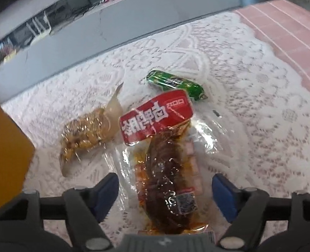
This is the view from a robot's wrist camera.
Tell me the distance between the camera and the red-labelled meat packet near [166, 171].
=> 132 mm
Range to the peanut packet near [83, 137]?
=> 244 mm
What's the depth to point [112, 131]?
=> 238 mm
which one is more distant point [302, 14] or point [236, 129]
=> point [302, 14]
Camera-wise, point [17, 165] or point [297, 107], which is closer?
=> point [297, 107]
